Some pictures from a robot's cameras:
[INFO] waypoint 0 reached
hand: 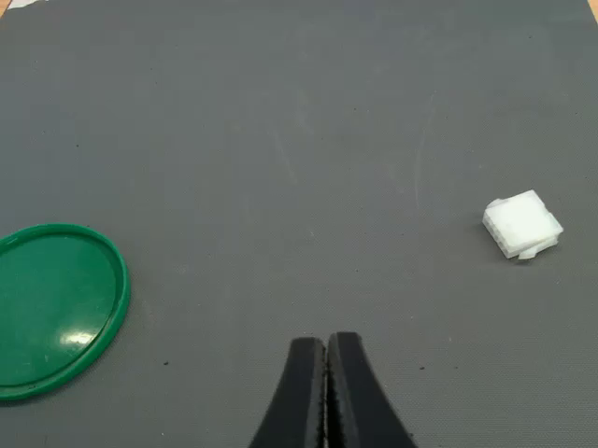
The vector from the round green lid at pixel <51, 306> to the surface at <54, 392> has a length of 0.039 m.
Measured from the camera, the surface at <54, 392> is 0.239 m away.
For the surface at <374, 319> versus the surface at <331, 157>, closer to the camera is the surface at <374, 319>.
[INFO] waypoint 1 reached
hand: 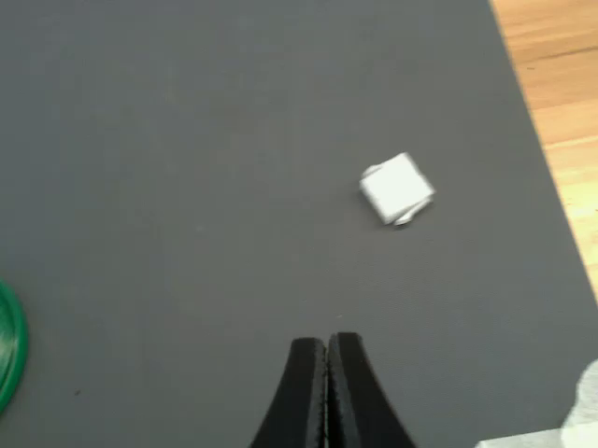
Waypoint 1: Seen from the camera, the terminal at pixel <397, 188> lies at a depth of 0.255 m.
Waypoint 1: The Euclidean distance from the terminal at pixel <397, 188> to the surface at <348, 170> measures 0.029 m.
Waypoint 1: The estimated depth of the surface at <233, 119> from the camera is 0.292 m.
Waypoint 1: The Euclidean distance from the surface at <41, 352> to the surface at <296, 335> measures 0.115 m.
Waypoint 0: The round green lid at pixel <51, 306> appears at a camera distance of 0.258 m.
